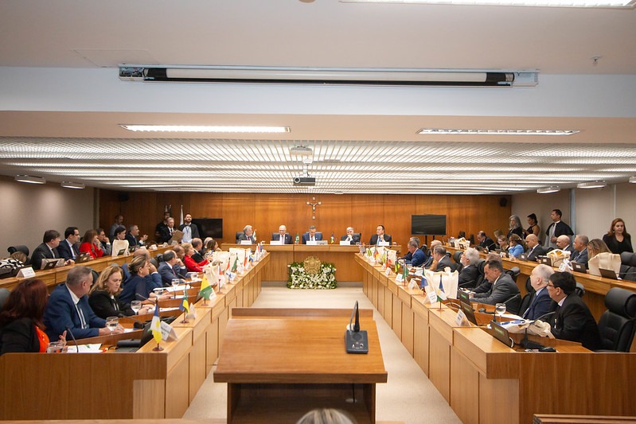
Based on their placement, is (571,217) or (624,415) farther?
(571,217)

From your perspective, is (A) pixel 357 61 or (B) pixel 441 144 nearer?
(A) pixel 357 61

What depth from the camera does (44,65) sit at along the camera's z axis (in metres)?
3.73

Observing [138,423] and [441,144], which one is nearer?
[138,423]

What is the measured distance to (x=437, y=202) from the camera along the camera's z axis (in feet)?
53.7

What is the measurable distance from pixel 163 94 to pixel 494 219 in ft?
48.9

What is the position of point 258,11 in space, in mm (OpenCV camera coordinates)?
(-345, -1160, 2670)

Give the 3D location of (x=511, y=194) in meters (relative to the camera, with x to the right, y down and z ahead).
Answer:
(6.91, -0.63, 16.50)

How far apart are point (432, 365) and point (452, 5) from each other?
353 centimetres

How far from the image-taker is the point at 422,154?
704cm

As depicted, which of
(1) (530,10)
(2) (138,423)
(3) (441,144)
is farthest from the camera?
(3) (441,144)

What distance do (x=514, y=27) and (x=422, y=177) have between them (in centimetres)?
763

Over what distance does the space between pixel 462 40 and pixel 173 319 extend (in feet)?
10.7

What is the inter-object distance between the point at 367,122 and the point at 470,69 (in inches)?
38.3

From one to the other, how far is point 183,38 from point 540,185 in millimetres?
11669

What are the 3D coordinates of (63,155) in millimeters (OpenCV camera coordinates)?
(-4119, -914, 7465)

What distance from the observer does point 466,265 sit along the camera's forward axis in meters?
7.48

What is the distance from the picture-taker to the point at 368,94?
153 inches

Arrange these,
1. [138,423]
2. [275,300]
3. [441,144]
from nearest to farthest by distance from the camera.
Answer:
[138,423], [441,144], [275,300]

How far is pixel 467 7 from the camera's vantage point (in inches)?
102

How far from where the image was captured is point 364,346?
2035 mm

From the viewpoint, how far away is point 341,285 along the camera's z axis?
12133 mm

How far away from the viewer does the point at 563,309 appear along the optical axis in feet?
12.2
